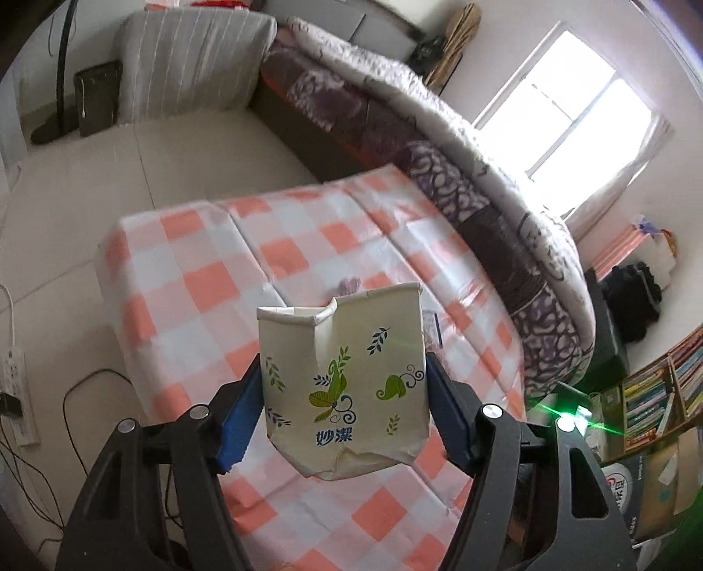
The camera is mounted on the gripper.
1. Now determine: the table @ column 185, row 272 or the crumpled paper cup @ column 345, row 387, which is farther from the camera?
table
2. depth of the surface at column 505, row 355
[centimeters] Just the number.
48.1
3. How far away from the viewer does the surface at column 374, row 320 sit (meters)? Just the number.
0.107
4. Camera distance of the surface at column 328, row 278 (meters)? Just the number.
0.383
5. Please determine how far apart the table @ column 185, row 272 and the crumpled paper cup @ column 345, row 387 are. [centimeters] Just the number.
27.8
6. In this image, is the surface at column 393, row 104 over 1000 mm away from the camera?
no
